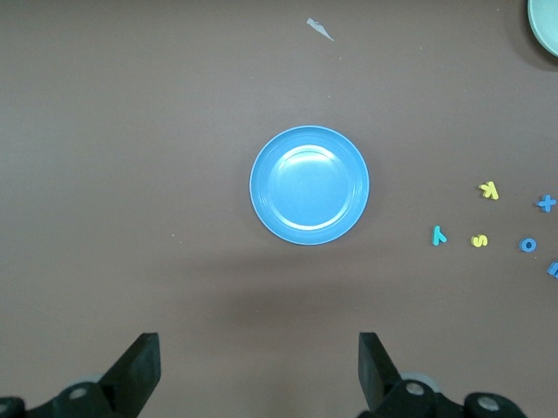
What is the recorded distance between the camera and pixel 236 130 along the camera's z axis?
57.4 centimetres

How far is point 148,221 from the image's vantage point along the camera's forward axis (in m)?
0.590

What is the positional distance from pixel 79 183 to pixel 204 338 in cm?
35.1

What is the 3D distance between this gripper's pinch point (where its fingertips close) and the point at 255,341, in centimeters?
48.0

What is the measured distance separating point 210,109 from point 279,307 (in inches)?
14.41

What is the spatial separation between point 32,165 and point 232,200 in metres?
0.352

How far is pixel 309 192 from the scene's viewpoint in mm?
578

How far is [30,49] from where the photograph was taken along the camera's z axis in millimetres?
561

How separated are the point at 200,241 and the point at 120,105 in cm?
26.8

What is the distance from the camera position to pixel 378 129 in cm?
57.3

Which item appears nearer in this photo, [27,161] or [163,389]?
[27,161]

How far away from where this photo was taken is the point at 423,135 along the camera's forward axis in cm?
57.4

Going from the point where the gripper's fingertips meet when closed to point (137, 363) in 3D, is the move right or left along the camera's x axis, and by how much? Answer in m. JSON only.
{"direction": "left", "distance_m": 0.044}

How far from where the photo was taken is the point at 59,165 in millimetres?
580

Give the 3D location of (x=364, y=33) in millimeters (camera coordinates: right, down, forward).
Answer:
(137, -298, 557)

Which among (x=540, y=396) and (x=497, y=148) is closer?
(x=497, y=148)

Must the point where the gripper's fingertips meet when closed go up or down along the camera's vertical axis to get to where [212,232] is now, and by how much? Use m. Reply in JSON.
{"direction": "up", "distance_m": 0.027}

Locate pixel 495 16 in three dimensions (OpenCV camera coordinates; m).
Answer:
(0.353, -0.324, 0.554)

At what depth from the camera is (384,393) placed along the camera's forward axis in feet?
0.374

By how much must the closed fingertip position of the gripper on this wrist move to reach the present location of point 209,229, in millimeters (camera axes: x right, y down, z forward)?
(-116, -33, 427)

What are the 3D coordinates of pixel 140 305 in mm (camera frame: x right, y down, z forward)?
(-253, 166, 605)

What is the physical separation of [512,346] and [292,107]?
0.583m

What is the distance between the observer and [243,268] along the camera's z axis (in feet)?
1.961

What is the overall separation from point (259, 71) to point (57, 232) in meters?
0.450

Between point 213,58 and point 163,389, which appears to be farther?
point 163,389
